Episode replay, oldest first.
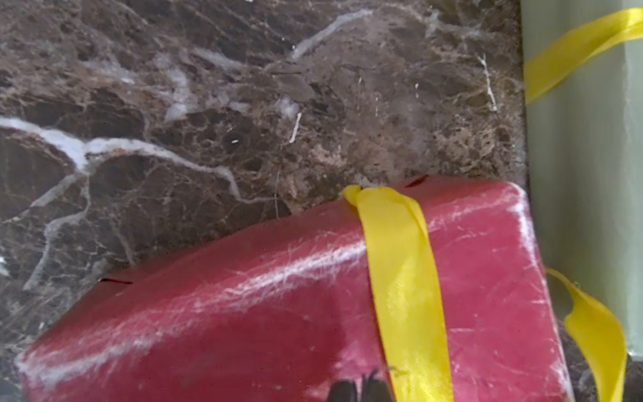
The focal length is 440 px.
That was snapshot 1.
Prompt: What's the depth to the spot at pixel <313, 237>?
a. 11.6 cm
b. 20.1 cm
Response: a

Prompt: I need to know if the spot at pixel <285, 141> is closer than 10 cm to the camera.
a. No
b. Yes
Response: a

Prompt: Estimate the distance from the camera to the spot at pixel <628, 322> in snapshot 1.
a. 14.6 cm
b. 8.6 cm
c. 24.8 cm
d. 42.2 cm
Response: a

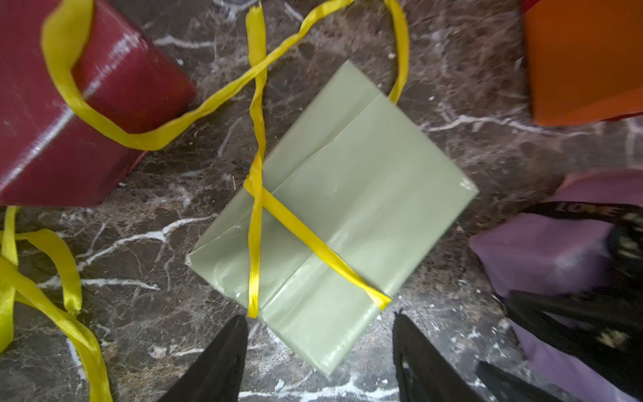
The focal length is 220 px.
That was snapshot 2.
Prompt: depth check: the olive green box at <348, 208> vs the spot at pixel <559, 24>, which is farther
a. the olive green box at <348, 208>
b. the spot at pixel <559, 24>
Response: b

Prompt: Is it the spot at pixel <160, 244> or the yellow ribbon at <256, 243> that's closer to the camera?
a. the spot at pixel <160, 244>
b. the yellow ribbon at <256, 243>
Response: b

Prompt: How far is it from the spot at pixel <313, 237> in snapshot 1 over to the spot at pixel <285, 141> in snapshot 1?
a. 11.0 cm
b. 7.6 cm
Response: b

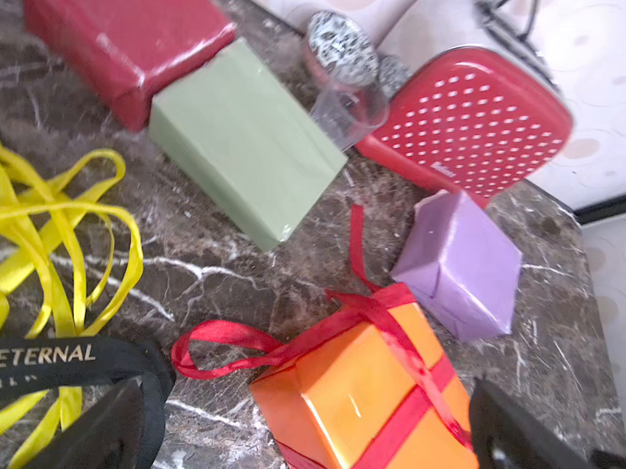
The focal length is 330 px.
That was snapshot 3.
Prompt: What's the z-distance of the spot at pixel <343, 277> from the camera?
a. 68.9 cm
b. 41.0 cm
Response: b

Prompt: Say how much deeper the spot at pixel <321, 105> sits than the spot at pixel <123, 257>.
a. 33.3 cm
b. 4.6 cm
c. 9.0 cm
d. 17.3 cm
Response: c

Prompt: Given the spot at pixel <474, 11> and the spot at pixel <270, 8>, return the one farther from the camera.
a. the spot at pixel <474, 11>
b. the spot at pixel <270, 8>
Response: b

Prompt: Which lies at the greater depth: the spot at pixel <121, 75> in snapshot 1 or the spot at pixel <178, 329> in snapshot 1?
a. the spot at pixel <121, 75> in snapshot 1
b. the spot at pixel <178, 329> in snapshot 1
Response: a

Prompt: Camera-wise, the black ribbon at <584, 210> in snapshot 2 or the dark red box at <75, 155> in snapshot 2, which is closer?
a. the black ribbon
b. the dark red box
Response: b

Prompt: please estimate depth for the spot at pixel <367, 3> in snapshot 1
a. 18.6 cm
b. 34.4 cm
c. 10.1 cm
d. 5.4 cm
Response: a

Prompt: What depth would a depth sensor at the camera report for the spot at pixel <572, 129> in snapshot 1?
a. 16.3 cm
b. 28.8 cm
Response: a

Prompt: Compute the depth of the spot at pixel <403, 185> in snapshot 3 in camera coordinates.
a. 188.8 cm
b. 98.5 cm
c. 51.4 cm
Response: c

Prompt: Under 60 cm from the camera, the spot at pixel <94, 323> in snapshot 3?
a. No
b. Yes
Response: b

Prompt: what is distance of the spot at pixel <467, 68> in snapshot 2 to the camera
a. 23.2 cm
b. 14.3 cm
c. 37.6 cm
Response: a

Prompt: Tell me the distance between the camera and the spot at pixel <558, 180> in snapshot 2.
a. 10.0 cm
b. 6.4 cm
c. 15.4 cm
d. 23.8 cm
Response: d

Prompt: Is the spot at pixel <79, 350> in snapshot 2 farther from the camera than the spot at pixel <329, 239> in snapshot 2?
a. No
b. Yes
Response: b

